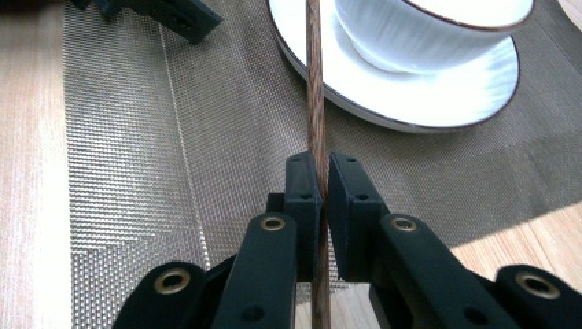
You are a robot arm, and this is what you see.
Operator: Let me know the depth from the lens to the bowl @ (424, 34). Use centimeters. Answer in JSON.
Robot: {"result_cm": 14.7}
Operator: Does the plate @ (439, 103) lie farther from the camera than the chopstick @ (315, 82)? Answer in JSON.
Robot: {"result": true}
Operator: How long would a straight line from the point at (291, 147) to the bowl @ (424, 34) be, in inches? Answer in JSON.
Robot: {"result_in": 3.6}
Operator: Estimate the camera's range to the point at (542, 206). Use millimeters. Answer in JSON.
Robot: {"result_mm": 197}
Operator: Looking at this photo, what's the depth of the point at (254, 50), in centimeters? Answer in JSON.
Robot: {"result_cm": 20.6}
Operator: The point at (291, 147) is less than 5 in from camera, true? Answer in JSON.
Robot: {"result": false}
